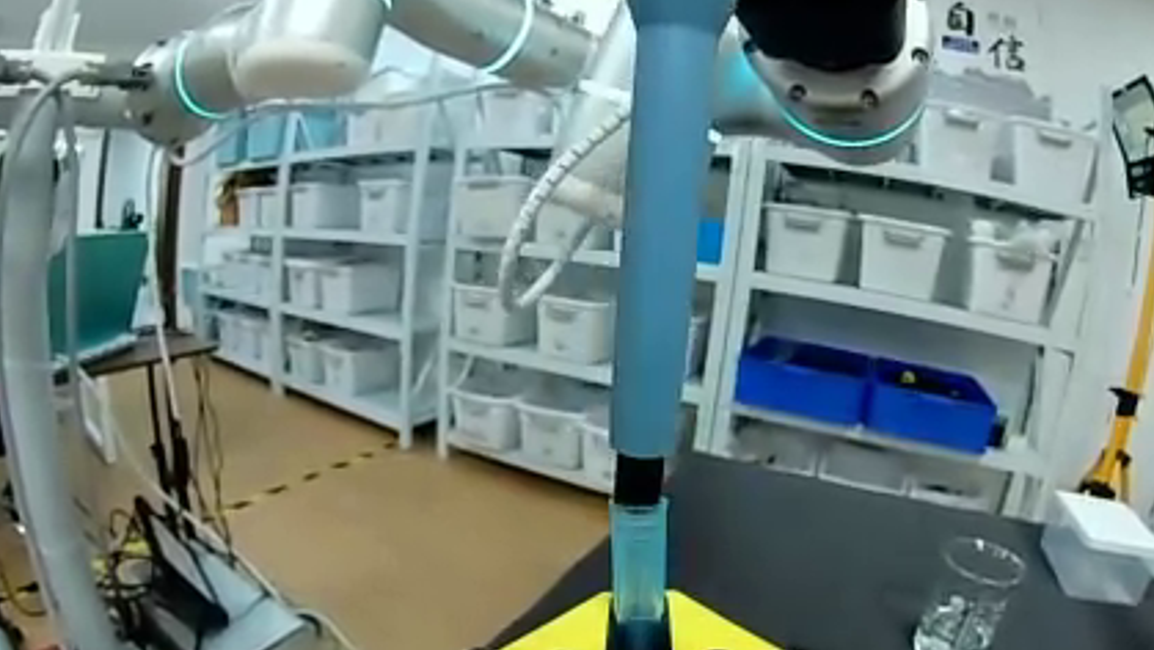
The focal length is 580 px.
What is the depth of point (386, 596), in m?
1.47
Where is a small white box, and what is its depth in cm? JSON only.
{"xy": [805, 238], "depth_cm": 177.0}
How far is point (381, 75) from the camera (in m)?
2.38
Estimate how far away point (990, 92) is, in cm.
179.9
